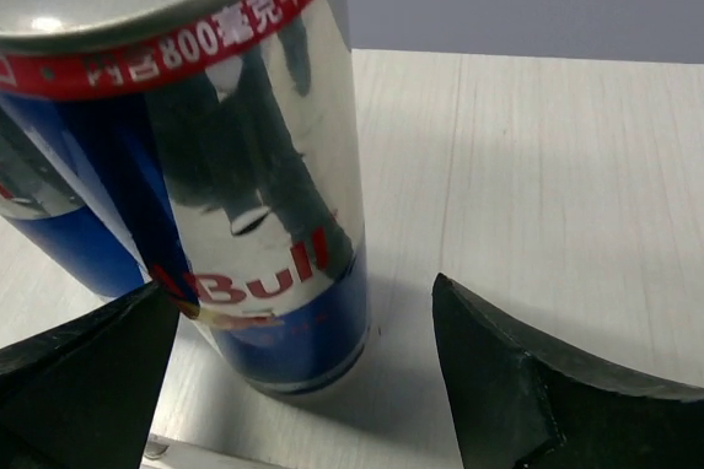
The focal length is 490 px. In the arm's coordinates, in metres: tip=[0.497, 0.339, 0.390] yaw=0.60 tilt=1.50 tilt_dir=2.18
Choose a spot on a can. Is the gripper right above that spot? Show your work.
Can: pixel (181, 82)
Going straight down, the gripper lands at: (313, 314)
Offset right in the picture ≈ 0.005 m, ignoring height (the point only appears left of the landing spot because of the viewpoint)
Offset up in the picture ≈ -0.028 m, ignoring height (the point only appears above the landing spot because of the viewpoint)
Picture right, in the arm's axes = (cos(yaw), sin(yaw)) = (cos(0.60), sin(0.60)) = (0.825, 0.565)
Picture up, in the arm's axes = (-sin(yaw), cos(yaw)) = (-0.565, 0.825)
Move = offset right · picture right + offset up · picture up = 0.005 · (0.825, 0.565) + (-0.028) · (-0.565, 0.825) = (0.020, -0.020) m
New position = tip + move = (0.497, 0.339) + (0.020, -0.020) = (0.517, 0.319) m
Distance to move = √(0.020² + (-0.020)²) = 0.028 m
Lined up (within 0.02 m)? 0.028 ≥ 0.02, so no
